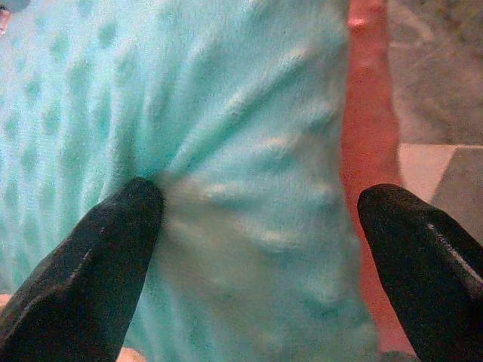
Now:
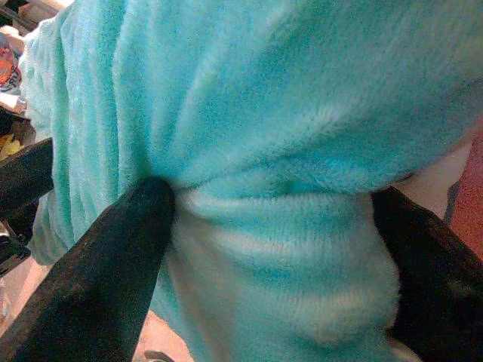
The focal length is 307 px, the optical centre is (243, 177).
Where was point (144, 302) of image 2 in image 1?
on the gripper
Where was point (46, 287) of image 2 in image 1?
on the gripper
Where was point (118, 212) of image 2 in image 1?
on the gripper
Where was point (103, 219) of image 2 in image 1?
on the gripper
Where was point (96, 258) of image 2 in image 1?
on the gripper
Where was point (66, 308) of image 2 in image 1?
on the gripper
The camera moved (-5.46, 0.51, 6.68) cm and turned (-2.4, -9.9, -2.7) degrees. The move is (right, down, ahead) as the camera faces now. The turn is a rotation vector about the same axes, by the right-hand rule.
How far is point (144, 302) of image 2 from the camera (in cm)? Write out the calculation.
Match in image 1: it moves with the camera, so can't triangulate
Estimated depth: about 7.5 cm
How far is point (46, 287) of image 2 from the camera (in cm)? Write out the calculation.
Match in image 1: it moves with the camera, so can't triangulate
Estimated depth: about 5.8 cm
